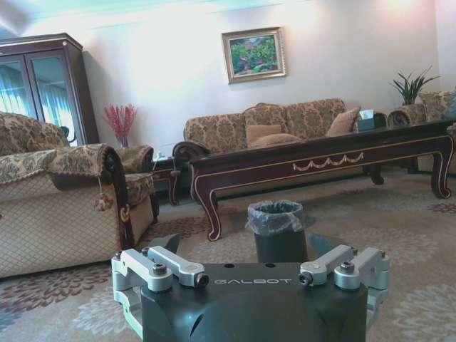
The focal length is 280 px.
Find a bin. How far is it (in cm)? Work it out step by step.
Location: (276, 229)
Endpoints: (253, 233), (303, 230)
Size in pixels = √((303 − 253)² + (233 − 230)²) = 50 px
True size ≈ 20.2 cm
Depth = focal length × true size / size in pixels = 280 × 20.2 / 50 = 113.1 cm
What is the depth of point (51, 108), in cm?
322.9
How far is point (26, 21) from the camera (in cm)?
344.7
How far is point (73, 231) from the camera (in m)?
1.46
